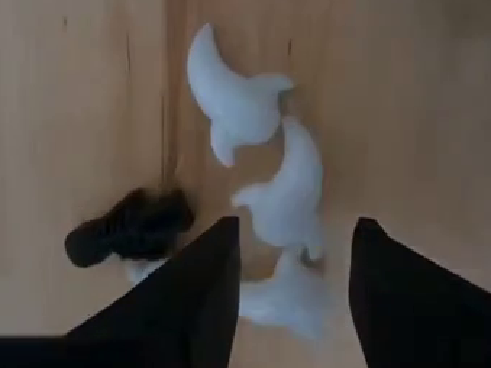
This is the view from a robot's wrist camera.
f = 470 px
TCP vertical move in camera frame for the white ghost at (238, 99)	up
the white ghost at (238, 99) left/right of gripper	left
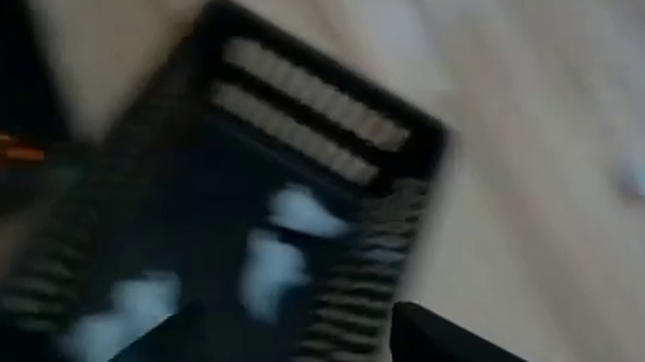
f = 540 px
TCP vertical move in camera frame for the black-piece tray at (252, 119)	up
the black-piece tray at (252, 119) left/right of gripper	left
